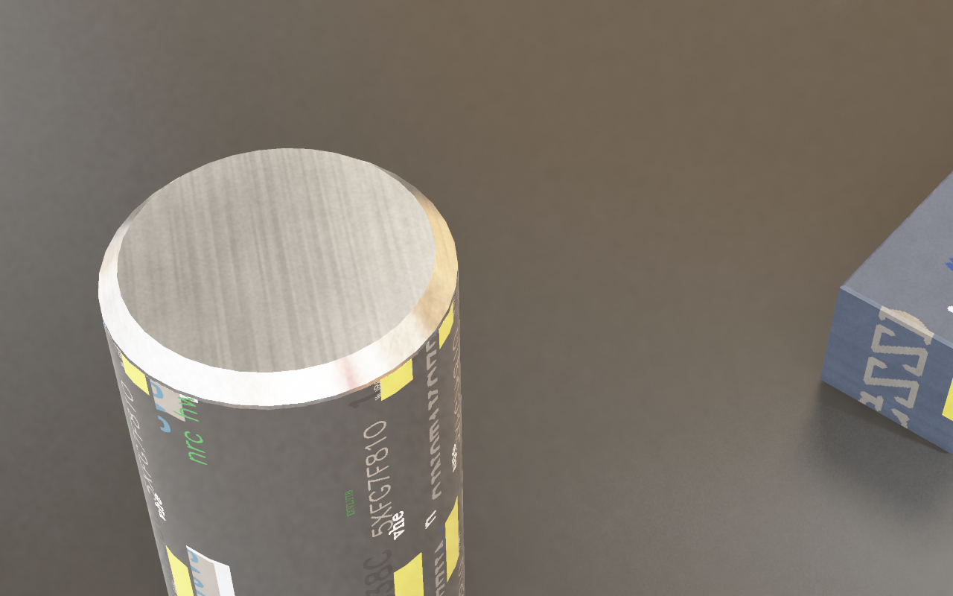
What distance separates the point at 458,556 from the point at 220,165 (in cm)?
10.0

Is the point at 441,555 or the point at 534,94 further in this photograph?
the point at 534,94

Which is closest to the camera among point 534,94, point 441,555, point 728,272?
point 441,555

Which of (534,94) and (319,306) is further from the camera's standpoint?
(534,94)

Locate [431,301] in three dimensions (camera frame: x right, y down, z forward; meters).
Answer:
(-0.008, 0.001, 0.307)

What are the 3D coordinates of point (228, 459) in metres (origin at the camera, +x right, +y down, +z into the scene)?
(-0.044, 0.029, 0.305)

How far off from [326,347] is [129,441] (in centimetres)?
15.8

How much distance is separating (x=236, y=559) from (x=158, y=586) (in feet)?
0.29

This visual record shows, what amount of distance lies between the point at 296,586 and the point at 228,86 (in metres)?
0.24

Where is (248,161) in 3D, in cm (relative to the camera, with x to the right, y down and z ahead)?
(-4.4, -2.6, 33.1)

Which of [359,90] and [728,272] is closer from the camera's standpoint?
[728,272]

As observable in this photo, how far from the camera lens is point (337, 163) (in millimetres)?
330

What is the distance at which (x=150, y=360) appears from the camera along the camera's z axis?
0.980 feet

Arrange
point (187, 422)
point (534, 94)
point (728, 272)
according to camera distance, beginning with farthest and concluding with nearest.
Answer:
point (534, 94)
point (728, 272)
point (187, 422)

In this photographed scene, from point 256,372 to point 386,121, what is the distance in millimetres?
242

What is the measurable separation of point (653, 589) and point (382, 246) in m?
0.14

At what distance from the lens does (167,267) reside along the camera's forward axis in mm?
311

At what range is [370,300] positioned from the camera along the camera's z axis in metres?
0.30

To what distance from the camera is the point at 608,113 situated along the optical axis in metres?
0.53

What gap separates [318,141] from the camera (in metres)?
0.52

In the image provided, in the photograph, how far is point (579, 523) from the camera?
421mm

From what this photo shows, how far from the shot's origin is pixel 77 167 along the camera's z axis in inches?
20.17

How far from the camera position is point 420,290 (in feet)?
1.01
